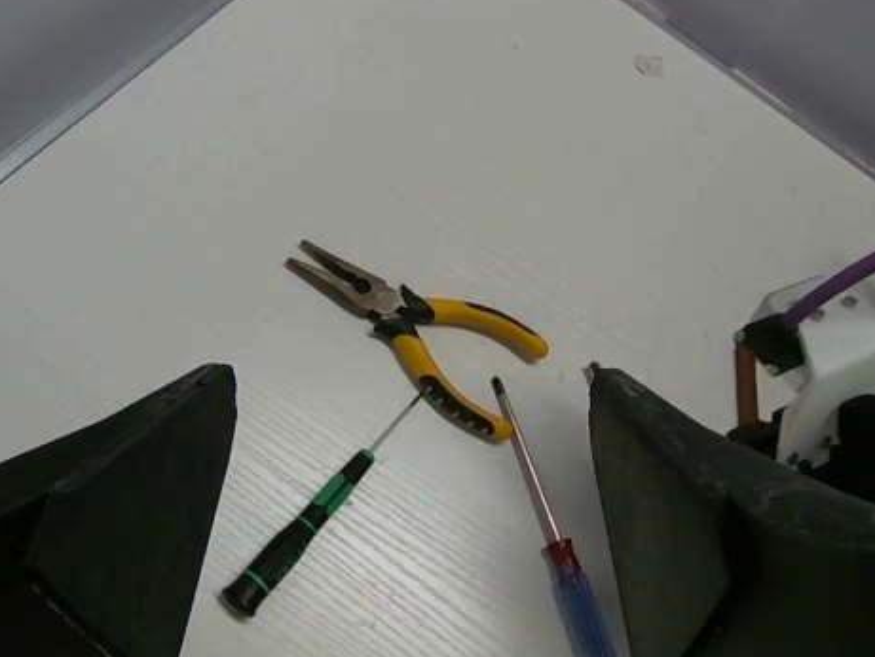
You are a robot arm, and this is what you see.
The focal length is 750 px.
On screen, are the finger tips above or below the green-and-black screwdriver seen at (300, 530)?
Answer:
above
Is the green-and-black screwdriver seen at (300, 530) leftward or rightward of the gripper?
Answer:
left
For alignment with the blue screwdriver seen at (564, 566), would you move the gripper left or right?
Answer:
right
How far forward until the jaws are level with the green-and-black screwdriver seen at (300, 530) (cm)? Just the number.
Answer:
6
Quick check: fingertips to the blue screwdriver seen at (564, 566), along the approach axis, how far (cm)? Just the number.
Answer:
6
